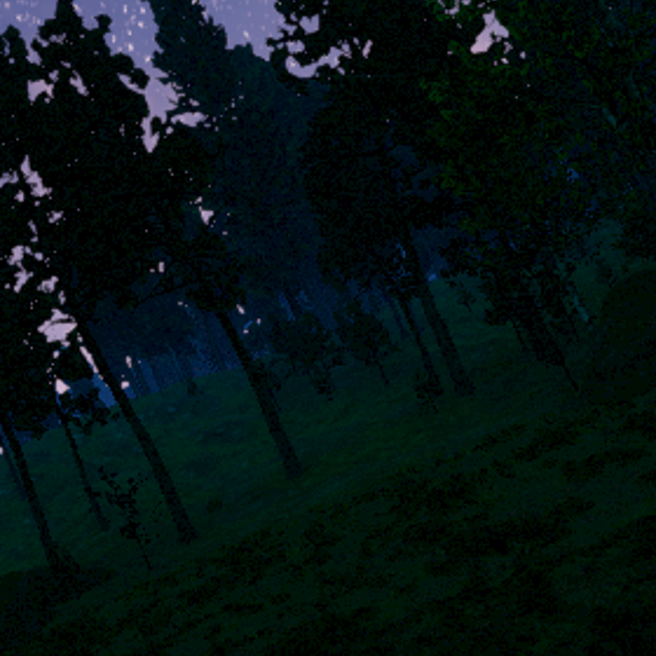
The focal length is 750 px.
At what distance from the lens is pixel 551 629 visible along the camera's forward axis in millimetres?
13944

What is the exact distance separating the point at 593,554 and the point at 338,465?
34.9m

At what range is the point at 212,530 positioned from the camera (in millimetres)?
47140

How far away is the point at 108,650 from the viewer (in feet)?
86.0

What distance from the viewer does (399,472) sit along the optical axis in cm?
3790

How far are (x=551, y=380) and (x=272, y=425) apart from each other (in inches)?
742

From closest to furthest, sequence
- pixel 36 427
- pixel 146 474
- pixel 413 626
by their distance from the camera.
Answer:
pixel 413 626
pixel 36 427
pixel 146 474

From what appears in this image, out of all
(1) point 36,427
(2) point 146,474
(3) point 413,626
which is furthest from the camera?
(2) point 146,474

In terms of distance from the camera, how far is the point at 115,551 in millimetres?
53115

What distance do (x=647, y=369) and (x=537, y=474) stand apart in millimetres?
11204

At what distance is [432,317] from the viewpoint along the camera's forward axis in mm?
60856

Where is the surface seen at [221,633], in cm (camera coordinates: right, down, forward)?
(-336, 966, 2240)

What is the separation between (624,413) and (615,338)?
6473 mm

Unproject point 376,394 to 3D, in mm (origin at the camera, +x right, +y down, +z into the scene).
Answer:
(4337, 6618, 70959)

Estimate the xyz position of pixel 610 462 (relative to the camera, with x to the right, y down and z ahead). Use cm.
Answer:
(929, 462, 2545)

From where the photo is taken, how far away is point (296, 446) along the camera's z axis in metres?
64.2

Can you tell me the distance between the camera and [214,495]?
59225mm

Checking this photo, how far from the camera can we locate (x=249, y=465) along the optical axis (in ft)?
216

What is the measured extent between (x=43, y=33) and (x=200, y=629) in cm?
4385

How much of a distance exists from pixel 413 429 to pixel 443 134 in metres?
20.3

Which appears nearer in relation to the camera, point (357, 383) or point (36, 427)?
point (36, 427)

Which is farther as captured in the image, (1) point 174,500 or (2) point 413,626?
(1) point 174,500
